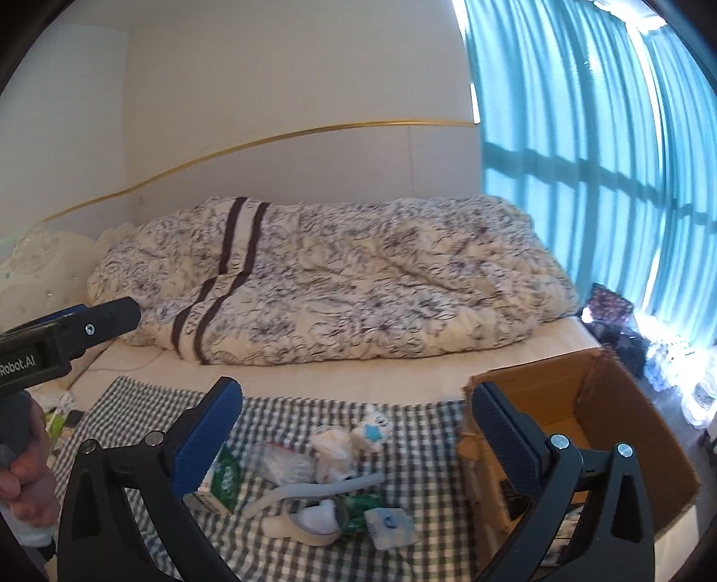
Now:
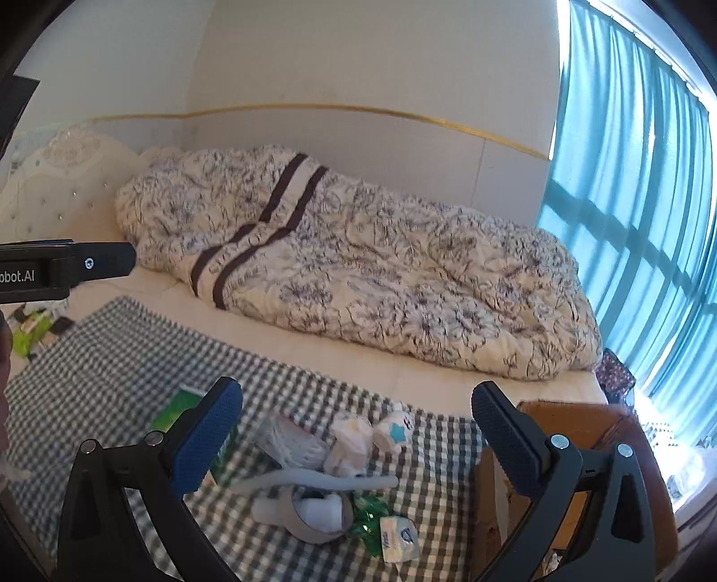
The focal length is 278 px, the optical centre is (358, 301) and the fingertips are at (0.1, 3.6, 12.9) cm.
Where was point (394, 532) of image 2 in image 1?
[379, 522]
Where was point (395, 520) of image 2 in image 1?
[375, 510]
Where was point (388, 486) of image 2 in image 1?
[377, 482]
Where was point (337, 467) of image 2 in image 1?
[326, 475]
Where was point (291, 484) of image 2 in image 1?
[287, 498]
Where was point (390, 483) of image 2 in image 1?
[378, 479]
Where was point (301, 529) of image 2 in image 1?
[305, 536]
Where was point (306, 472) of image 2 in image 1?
[300, 485]
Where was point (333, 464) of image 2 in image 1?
[322, 474]
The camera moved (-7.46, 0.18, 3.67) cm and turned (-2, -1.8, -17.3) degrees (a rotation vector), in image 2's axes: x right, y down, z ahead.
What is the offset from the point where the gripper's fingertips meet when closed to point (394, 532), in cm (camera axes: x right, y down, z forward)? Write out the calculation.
Match in image 1: (379, 522)
Lens distortion: too large to triangulate
Estimated depth ~ 19.1 cm
Right of the camera ~ 3.4 cm
Down from the camera ~ 21.8 cm
Offset = (right, down, depth) - fingertips = (3.4, 21.8, 19.1) - (0.1, 3.6, 12.9) = (3.3, 18.2, 6.2) cm
Is that point where the fingertips would close? no
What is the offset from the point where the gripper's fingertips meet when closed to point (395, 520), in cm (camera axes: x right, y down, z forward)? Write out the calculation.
Match in image 1: (375, 510)
Lens distortion: too large to triangulate
Estimated depth ~ 20.2 cm
Right of the camera ~ 3.5 cm
Down from the camera ~ 21.0 cm
Offset = (right, down, depth) - fingertips = (3.5, 21.0, 20.2) - (0.1, 3.6, 12.9) = (3.4, 17.4, 7.3) cm
Is that point where the fingertips would close? no
